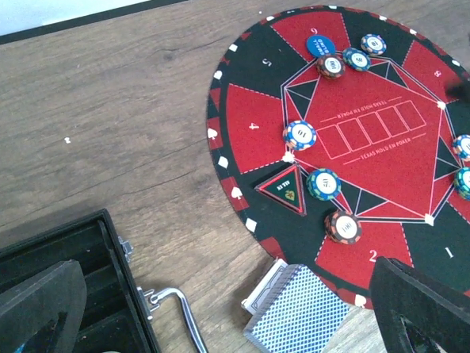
the black case at pixel (x=116, y=324) left-right relation to gripper = left
the black case at pixel (x=116, y=324) vert. offset from the gripper axis, wrist cam (cm; count down as positive) = 18.7
TCP to the black case at pixel (x=116, y=324) along tool axis (cm) = 12.9
